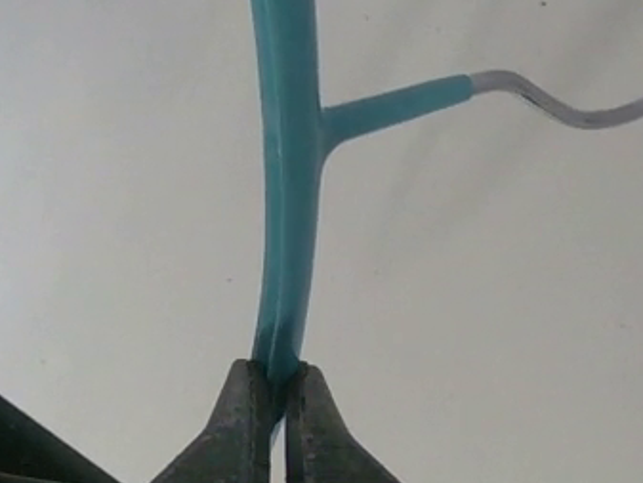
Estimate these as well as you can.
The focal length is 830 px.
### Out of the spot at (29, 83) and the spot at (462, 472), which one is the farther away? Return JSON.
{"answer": "spot at (29, 83)"}

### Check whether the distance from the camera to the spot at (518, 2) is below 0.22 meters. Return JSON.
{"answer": false}

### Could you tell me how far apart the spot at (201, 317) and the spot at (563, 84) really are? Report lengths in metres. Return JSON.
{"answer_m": 0.190}

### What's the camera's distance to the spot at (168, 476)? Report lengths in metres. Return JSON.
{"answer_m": 0.092}

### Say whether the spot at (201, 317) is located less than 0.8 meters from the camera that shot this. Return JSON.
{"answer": true}

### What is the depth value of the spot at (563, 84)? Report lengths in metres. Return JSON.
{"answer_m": 0.330}

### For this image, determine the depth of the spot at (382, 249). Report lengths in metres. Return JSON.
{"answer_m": 0.357}

